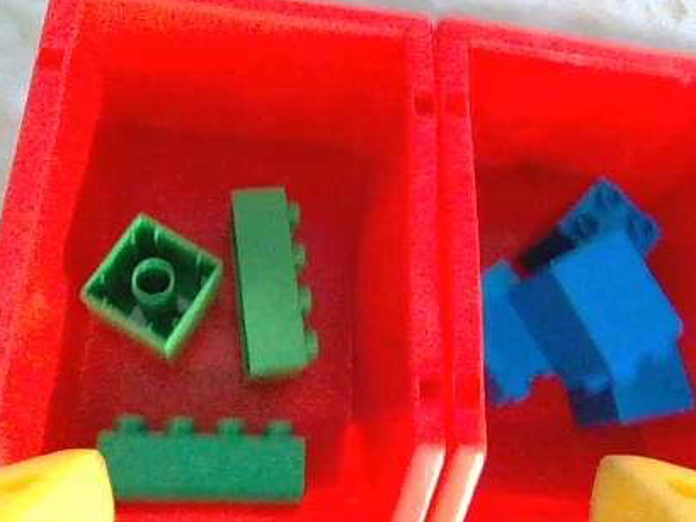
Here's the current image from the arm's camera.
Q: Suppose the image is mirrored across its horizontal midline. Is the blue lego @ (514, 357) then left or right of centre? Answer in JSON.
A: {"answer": "right"}
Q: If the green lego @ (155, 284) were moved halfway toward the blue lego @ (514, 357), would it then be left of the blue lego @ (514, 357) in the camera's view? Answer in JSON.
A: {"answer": "yes"}
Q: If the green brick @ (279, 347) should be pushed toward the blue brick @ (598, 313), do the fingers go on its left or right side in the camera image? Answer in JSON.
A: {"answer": "left"}
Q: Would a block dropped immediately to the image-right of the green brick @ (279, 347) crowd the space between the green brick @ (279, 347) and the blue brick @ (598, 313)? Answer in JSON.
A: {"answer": "yes"}
